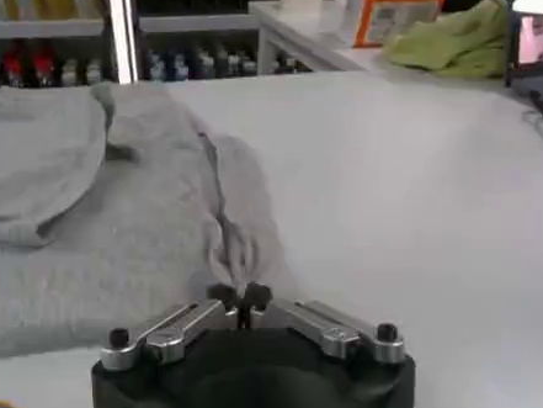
Camera-to-surface at (x=500, y=349) range? A rough figure will do. Reply in plain English.
The depth is 22 cm.

Looking at this photo, what's the depth of the surface at (x=542, y=310)? A rough figure will do. Reply in plain English.
Maybe 24 cm.

Which sits closer to the camera, the surface at (x=450, y=19) or the surface at (x=509, y=220), in this frame? Reply in plain English.
The surface at (x=509, y=220) is closer.

The surface at (x=127, y=238) — depth? A rough figure will do. Reply in plain English.
Looks like 25 cm.

i need the depth for the surface at (x=502, y=226)
A rough figure will do. Reply in plain English.
The depth is 31 cm.

Can you measure the surface at (x=542, y=310) to the surface at (x=502, y=226)? A rough figure will do. Reply in plain English.
approx 8 cm

Estimate the distance between the camera and the surface at (x=81, y=136). A rough figure will do. Reply in plain English.
The surface at (x=81, y=136) sits about 35 cm away.

